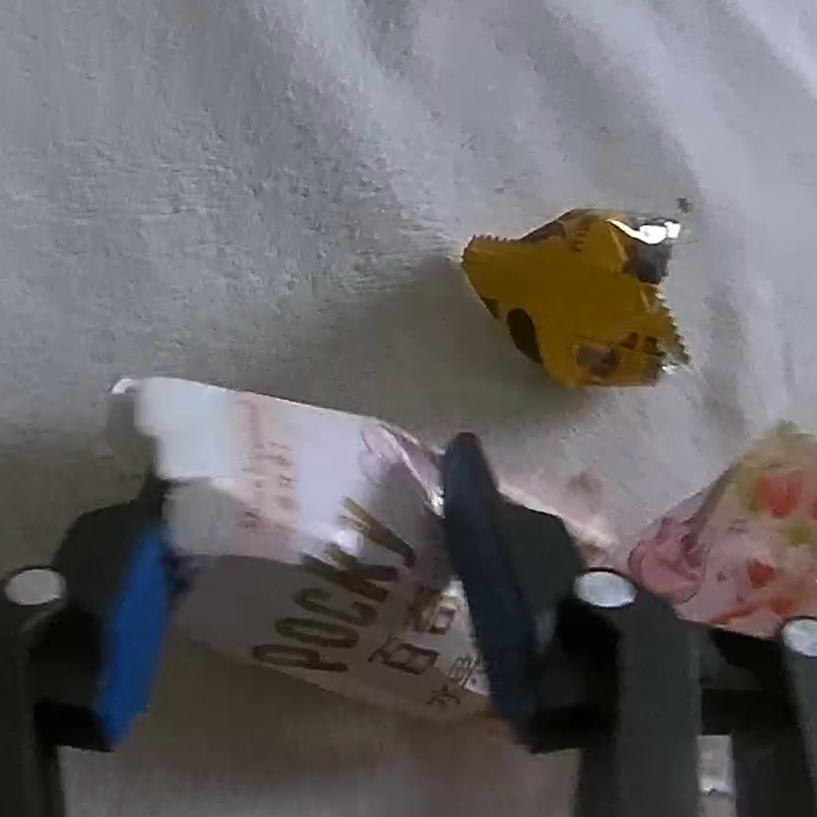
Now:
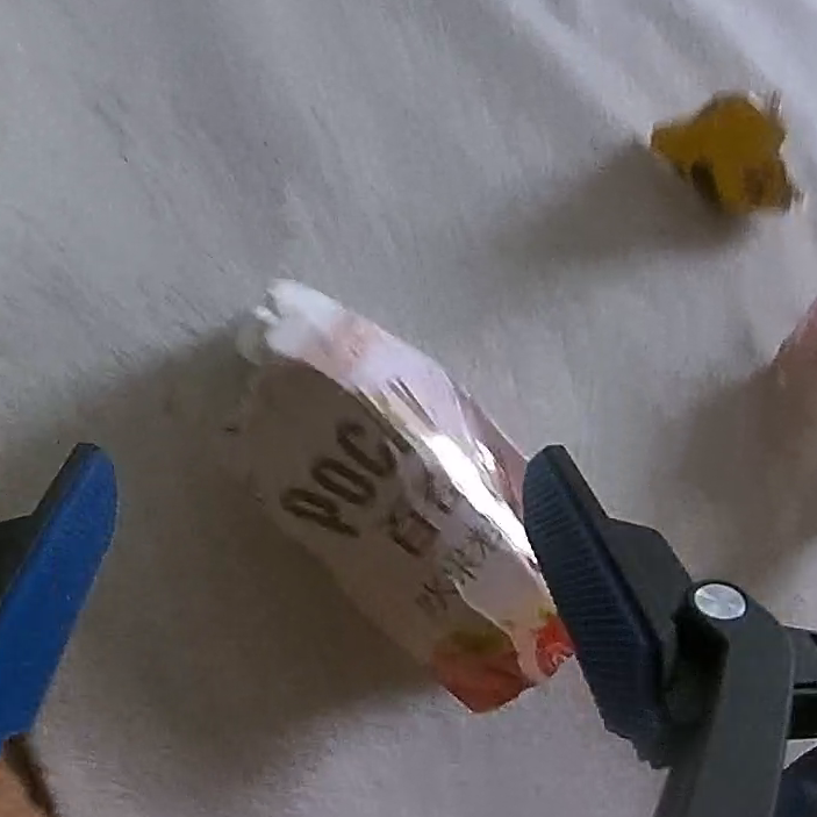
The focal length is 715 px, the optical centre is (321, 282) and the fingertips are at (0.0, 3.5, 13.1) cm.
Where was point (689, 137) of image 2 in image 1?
[510, 275]
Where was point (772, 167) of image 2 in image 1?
[633, 333]
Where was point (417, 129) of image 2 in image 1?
[89, 220]
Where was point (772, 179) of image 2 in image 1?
[630, 348]
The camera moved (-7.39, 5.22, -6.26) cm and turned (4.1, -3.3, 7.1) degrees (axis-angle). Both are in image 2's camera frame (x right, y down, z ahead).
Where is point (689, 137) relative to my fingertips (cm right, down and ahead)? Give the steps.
Same point in image 1: (510, 275)
Lens distortion: too large to triangulate
Depth by eye ≈ 22.2 cm
Right of the camera ≈ 12.8 cm
Down from the camera ≈ -5.0 cm
From the fingertips = (right, down, depth) - fingertips = (12.8, -5.0, 22.2) - (0.0, 3.5, 13.1) = (12.8, -8.5, 9.1) cm
Between the fingers? no
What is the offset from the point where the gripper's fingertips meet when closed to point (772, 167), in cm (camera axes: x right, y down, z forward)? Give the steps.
Same point in image 1: (633, 333)
Lens distortion: too large to triangulate
Depth by eye ≈ 20.9 cm
Right of the camera ≈ 15.6 cm
Down from the camera ≈ -4.0 cm
From the fingertips = (right, down, depth) - fingertips = (15.6, -4.0, 20.9) - (0.0, 3.5, 13.1) = (15.6, -7.5, 7.8) cm
Between the fingers? no
